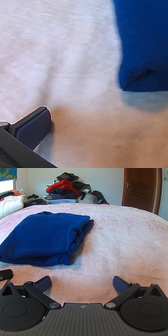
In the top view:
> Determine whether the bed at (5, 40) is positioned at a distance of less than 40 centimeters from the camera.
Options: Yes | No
Yes
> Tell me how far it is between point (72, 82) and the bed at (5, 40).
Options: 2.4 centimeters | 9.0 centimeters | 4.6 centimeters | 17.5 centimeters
9.0 centimeters
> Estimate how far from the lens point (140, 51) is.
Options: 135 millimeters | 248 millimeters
135 millimeters
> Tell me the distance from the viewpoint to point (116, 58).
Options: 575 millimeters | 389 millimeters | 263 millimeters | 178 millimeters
178 millimeters
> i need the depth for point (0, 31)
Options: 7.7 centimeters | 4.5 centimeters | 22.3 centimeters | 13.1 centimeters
22.3 centimeters
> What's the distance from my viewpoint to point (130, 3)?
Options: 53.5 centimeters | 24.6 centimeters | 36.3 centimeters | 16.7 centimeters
16.7 centimeters
